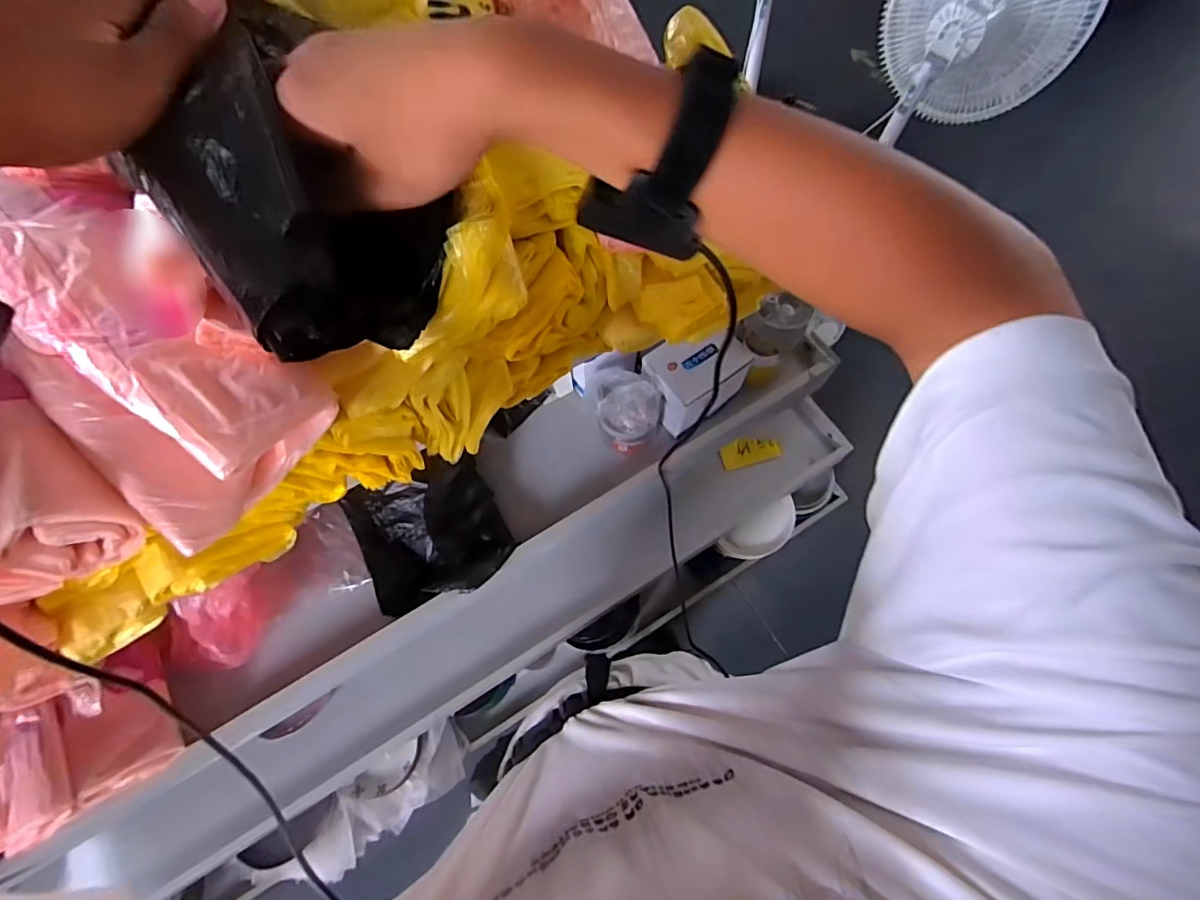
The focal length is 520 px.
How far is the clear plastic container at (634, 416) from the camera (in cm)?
71.5
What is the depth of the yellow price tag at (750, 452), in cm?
115.1
